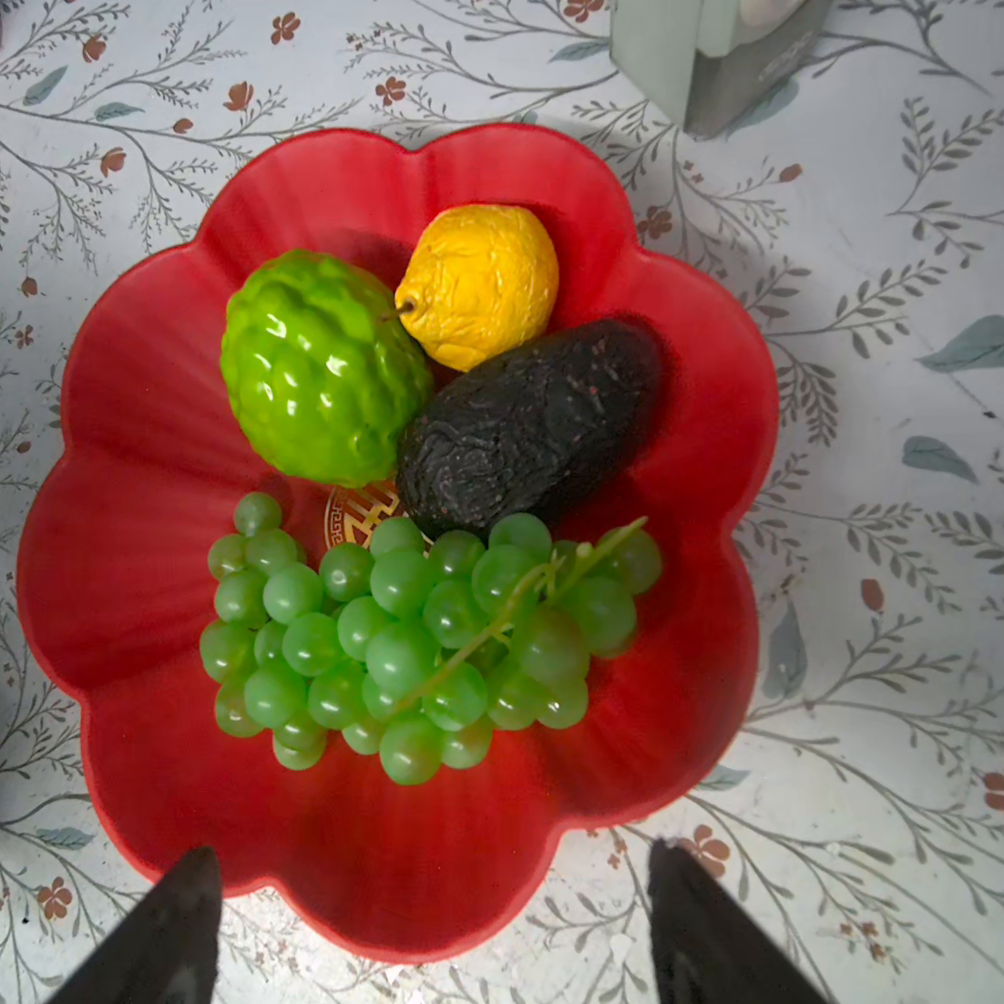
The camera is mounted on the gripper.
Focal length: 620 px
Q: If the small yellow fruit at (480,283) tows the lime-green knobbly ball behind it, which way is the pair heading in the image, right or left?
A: right
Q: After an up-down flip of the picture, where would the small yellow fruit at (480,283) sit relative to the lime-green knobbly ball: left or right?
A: right
